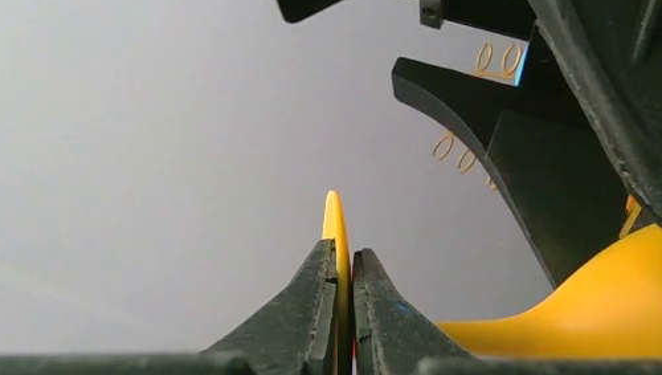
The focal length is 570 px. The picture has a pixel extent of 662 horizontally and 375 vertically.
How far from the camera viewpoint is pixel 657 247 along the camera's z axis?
0.139 metres

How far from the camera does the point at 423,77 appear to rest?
0.774 feet

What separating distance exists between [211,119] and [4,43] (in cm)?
26.4

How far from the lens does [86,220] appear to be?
71.2cm

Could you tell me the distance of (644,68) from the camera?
0.116 m

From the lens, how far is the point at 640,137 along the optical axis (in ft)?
0.366

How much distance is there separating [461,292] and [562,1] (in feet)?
2.501

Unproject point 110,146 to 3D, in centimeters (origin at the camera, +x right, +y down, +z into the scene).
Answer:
(-27.8, -5.2, 73.3)

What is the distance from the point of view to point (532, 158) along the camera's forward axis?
0.688 ft

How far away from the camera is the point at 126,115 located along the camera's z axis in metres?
0.745

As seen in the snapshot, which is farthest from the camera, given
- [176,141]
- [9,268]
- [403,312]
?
[176,141]

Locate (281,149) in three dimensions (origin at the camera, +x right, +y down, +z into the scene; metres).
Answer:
(-0.068, -0.053, 0.797)

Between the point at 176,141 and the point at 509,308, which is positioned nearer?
the point at 176,141

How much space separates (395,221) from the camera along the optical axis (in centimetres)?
83.0

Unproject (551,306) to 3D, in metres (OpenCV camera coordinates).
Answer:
(0.058, 0.031, 0.148)

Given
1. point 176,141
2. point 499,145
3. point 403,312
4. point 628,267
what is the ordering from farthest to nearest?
point 176,141 → point 499,145 → point 628,267 → point 403,312

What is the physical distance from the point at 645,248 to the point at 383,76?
2.434ft

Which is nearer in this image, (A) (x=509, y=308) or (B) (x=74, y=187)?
(B) (x=74, y=187)

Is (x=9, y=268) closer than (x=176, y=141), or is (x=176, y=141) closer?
(x=9, y=268)

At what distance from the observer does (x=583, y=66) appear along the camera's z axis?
11.9 cm

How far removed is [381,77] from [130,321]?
19.07 inches

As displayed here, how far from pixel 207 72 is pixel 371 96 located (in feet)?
0.780

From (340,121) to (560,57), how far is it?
708 mm
